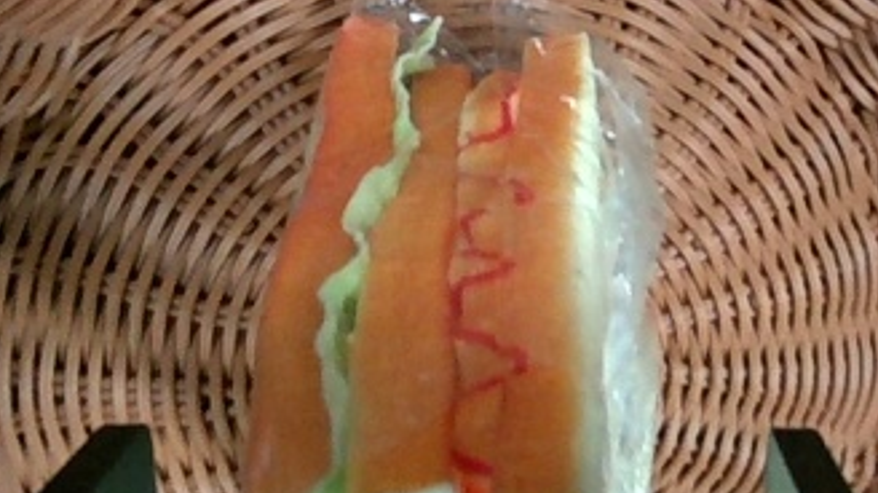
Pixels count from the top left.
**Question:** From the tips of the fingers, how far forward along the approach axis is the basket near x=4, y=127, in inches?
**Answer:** 2.1 inches.

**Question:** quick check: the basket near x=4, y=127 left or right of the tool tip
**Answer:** Left.

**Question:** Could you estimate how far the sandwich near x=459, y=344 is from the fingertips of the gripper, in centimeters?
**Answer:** 4.0 centimeters.

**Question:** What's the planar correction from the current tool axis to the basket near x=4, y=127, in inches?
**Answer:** Left by 3.8 inches, up by 1.7 inches.

